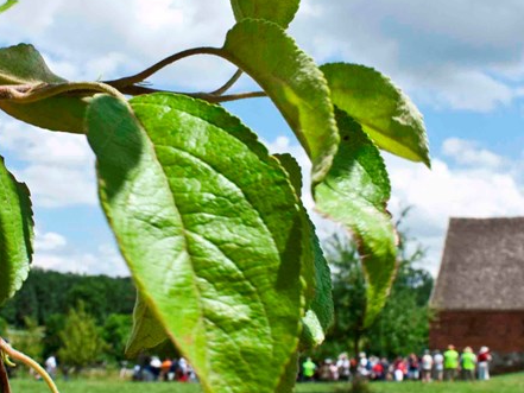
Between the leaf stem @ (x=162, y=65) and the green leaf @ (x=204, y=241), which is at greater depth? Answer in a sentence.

Comparing the leaf stem @ (x=162, y=65) with the green leaf @ (x=204, y=241), the object at greater depth is the leaf stem.

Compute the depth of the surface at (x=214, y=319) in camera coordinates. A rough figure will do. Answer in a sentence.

The surface at (x=214, y=319) has a depth from the camera of 375 millimetres.

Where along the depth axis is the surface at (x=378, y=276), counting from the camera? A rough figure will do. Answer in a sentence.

The camera is separated from the surface at (x=378, y=276) by 437 millimetres.

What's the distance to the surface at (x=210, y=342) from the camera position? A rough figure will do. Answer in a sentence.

The distance between the lens and the surface at (x=210, y=342) is 371 millimetres.

